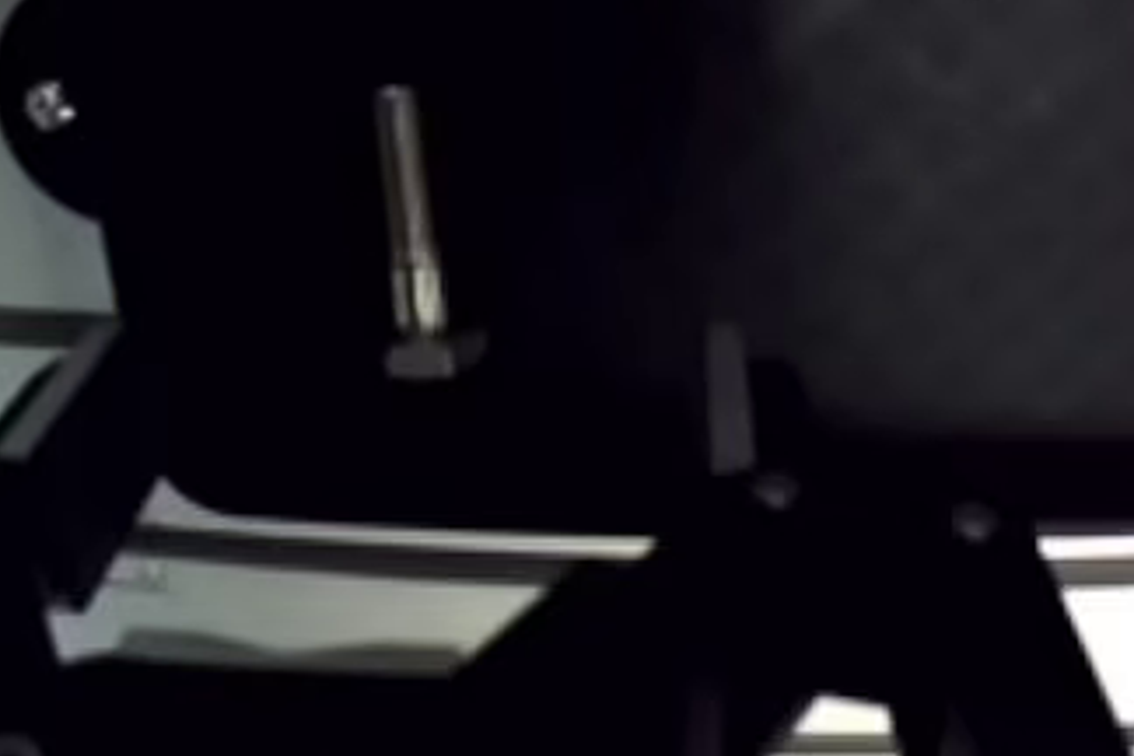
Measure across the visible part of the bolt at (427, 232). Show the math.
True size ≈ 3.8 cm
Endpoints: (422, 139), (435, 380)
Size in the image = √((435 - 422)² + (380 - 139)²) = 241 px
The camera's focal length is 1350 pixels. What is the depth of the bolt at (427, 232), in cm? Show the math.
Distance from the camera = focal length × true size / size in the image = 1350 × 3.8 / 241 = 21.3 cm
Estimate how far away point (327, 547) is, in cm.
25.6
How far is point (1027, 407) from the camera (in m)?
0.228
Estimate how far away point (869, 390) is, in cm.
22.7
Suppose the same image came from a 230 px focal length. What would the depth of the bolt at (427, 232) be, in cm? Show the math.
Distance from the camera = focal length × true size / size in the image = 230 × 3.8 / 241 = 3.6 cm
